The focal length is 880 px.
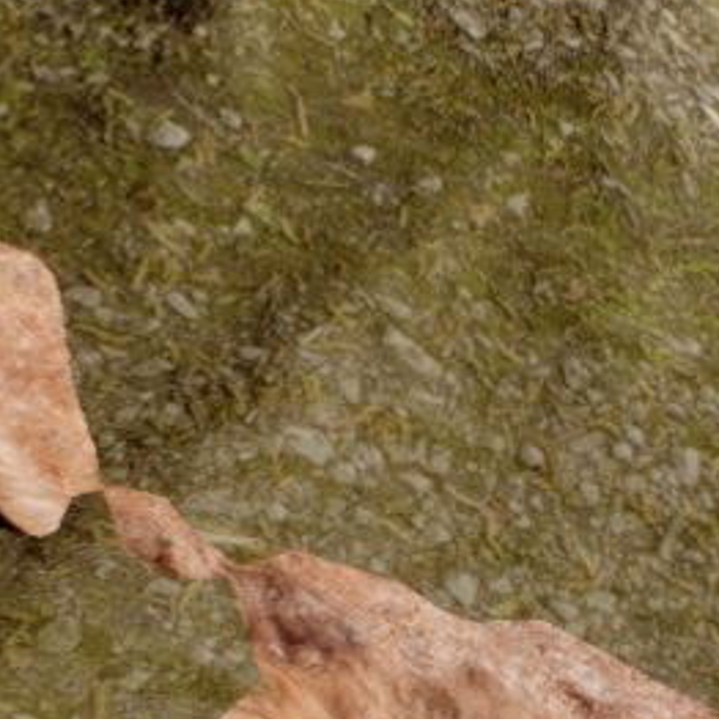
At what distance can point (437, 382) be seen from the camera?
26827mm

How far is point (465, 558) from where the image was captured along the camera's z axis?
74.6ft

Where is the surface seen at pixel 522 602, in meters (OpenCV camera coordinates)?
(4.26, 6.37, 22.07)

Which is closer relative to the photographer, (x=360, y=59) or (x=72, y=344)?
(x=72, y=344)

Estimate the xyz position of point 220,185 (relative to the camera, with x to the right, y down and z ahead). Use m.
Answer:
(-4.25, -5.40, 32.10)

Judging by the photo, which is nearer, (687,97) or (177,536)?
(177,536)

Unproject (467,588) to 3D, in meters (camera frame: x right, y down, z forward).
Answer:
(2.80, 5.96, 22.11)

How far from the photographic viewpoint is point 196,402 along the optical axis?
82.2 feet

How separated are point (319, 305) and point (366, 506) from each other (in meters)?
7.49

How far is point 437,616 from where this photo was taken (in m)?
21.1

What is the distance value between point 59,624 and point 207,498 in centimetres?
458

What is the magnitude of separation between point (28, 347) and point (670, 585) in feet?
60.7

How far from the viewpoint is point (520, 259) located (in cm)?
3142

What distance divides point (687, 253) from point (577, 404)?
10.6 m

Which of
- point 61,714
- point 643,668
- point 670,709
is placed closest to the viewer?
point 61,714

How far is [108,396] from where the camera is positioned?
25081 mm

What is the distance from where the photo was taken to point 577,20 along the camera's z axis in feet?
139

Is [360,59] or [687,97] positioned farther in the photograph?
[687,97]

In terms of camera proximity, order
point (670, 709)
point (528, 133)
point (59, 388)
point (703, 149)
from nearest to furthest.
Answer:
1. point (670, 709)
2. point (59, 388)
3. point (528, 133)
4. point (703, 149)

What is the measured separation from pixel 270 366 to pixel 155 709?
34.8 ft

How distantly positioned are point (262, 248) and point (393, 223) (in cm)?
457

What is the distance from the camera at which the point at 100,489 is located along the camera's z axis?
22.4 metres

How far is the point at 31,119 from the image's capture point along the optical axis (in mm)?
33534
